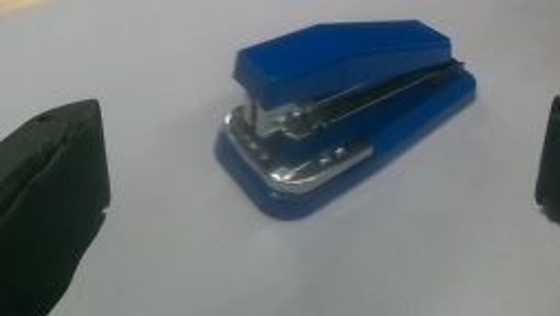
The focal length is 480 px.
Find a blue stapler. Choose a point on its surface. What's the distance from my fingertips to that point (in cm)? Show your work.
Where the fingertips would meet: at (314, 120), depth: about 11.4 cm
Blue stapler: at (353, 85), depth: about 19.4 cm
Ahead = object depth - fingertip depth = 19.4 - 11.4 = 8.0 cm
Right of the fingertips: about 2.3 cm
Down from the fingertips: about -0.9 cm
Straight-line distance = sqrt(ahead^2 + right^2 + down^2) = sqrt(8.0^2 + 2.3^2 + (-0.9)^2) = 8.4 cm
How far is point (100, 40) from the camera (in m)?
0.279
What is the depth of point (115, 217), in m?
0.188
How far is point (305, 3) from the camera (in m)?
0.319
